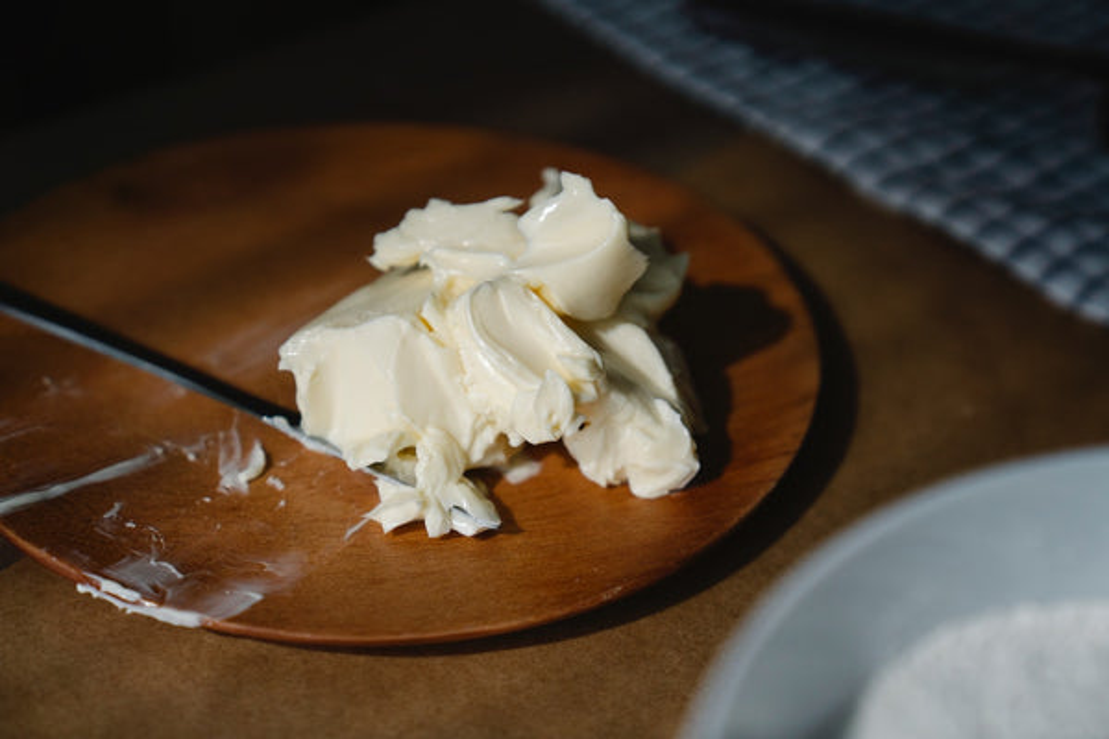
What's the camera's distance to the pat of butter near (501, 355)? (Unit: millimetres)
Approx. 312 mm.
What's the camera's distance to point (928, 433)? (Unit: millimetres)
Approx. 372 mm.
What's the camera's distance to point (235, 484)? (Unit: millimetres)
Approx. 330 mm.
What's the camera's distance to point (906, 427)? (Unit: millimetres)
Approx. 373 mm.
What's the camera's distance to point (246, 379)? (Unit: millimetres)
Approx. 363 mm.
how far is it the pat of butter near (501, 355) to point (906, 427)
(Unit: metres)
Approx. 0.120 m.
